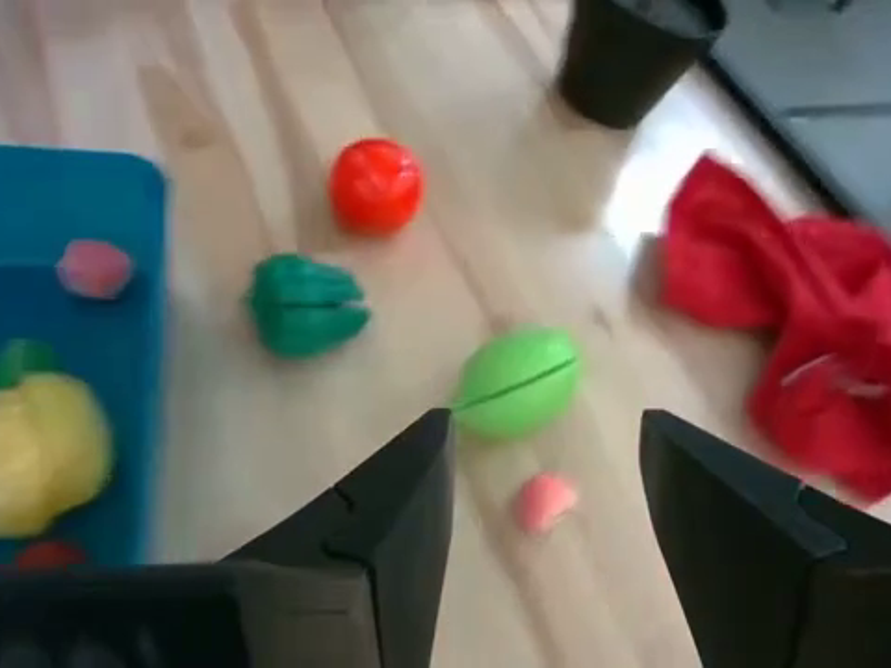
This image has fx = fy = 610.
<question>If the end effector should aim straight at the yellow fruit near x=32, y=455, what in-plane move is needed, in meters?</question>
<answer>left by 0.171, down by 0.055</answer>
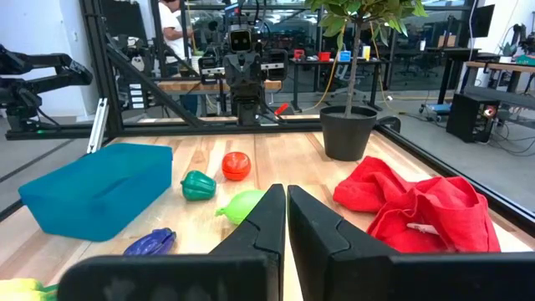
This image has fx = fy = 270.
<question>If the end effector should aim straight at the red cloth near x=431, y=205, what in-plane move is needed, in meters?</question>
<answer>right by 0.175, down by 0.109</answer>
